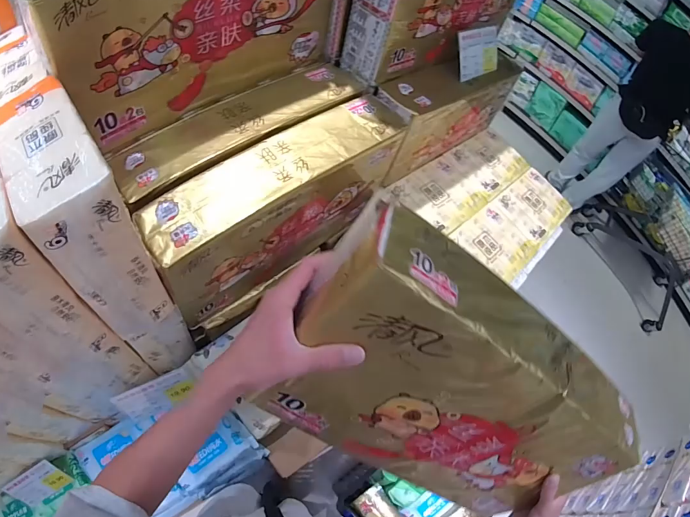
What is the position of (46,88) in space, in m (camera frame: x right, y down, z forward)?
(-0.304, -0.193, 0.306)

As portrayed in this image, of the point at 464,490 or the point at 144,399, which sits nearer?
the point at 464,490

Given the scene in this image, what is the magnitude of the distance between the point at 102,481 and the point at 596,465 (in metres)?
0.538

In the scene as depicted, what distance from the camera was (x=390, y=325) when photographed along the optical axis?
0.949 ft

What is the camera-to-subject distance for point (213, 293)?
1.894ft

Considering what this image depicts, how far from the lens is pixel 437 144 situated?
774 millimetres

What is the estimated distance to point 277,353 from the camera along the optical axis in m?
0.322

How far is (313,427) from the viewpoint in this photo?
413 mm

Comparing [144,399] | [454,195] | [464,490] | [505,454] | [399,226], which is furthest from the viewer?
[454,195]

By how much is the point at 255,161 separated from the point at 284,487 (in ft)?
4.109

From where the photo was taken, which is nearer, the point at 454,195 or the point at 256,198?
the point at 256,198

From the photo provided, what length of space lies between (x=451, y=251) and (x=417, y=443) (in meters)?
0.213

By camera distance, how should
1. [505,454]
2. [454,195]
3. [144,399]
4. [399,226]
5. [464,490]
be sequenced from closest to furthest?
[399,226] < [505,454] < [464,490] < [144,399] < [454,195]

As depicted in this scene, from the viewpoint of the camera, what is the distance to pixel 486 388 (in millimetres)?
311

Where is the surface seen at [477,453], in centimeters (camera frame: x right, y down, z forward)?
(15.0, 20.3, 37.3)

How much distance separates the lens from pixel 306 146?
0.535m

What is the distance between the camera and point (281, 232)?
1.904 feet

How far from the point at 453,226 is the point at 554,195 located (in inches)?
13.34

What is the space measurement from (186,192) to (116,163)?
125 millimetres

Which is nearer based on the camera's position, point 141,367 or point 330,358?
point 330,358

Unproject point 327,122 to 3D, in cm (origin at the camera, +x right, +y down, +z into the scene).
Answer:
(-2.1, -20.0, 56.5)

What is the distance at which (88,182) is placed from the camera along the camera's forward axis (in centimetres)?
25.9

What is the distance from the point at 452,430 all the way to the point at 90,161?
0.411m
